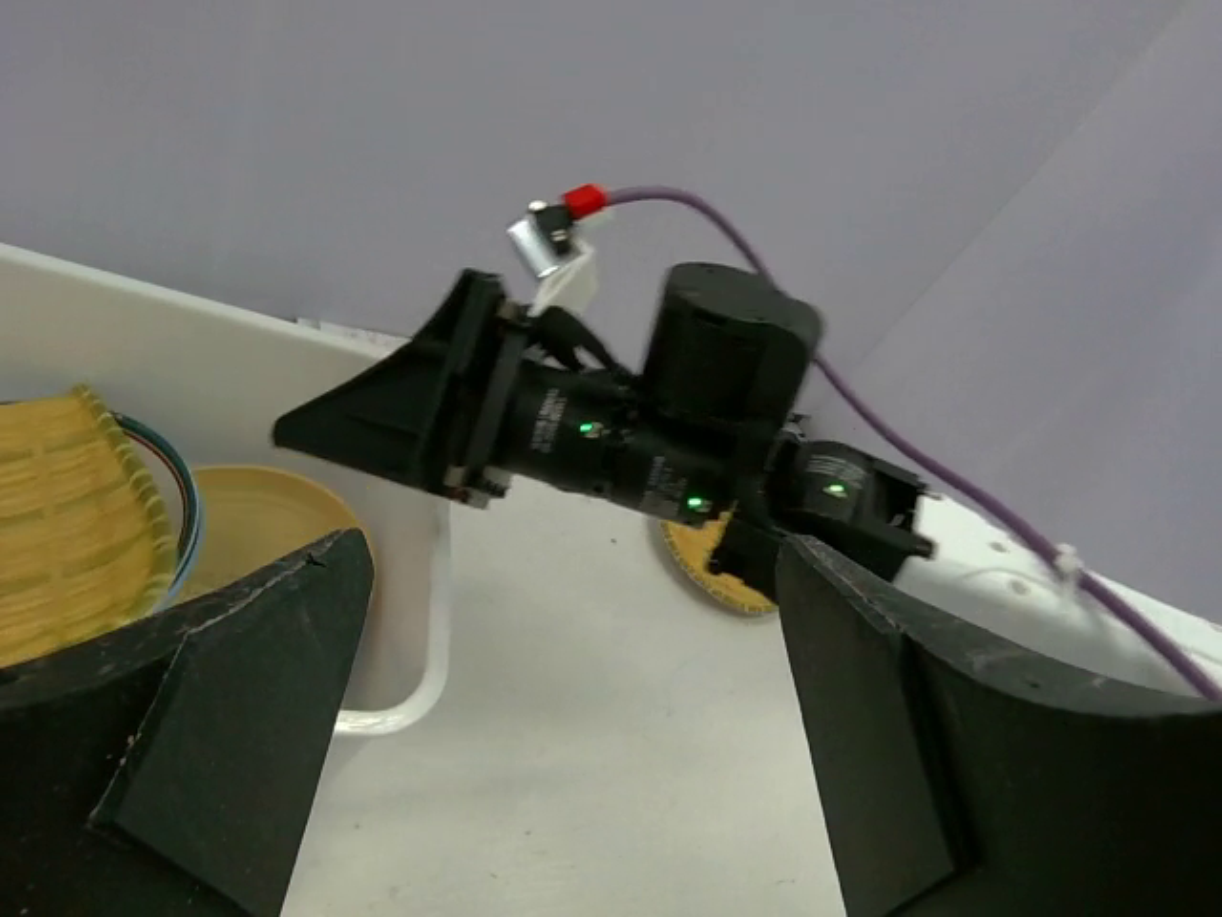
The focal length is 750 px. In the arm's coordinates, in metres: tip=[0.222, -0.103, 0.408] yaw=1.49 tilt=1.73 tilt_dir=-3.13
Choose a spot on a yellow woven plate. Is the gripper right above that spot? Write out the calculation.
Yellow woven plate: at (86, 539)
Going straight down, the gripper lands: below the picture
Gap right in the picture: about -0.155 m
Gap up in the picture: about 0.170 m
Picture right, in the arm's axes = (cos(yaw), sin(yaw)) = (cos(1.49), sin(1.49)) = (0.081, 0.997)
Picture up, in the arm's axes = (-sin(yaw), cos(yaw)) = (-0.997, 0.081)
Move = gap right * picture right + gap up * picture up = -0.155 * (0.081, 0.997) + 0.170 * (-0.997, 0.081) = (-0.182, -0.141) m
Goal = tip + move = (0.222, -0.103) + (-0.182, -0.141) = (0.040, -0.244) m
Distance to move = sqrt((-0.182)^2 + (-0.141)^2) = 0.230 m
Lined up (within 0.02 m)? 0.230 >= 0.02, so no
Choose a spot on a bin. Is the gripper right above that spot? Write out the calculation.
Bin: at (205, 371)
Going straight down, the gripper lands: below the picture
Gap right in the picture: about -0.153 m
Gap up in the picture: about 0.311 m
Picture right, in the arm's axes = (cos(yaw), sin(yaw)) = (cos(1.49), sin(1.49)) = (0.081, 0.997)
Picture up, in the arm's axes = (-sin(yaw), cos(yaw)) = (-0.997, 0.081)
Move = gap right * picture right + gap up * picture up = -0.153 * (0.081, 0.997) + 0.311 * (-0.997, 0.081) = (-0.322, -0.127) m
Goal = tip + move = (0.222, -0.103) + (-0.322, -0.127) = (-0.100, -0.230) m
Distance to move = sqrt((-0.322)^2 + (-0.127)^2) = 0.346 m
Lined up (within 0.02 m)? 0.346 >= 0.02, so no
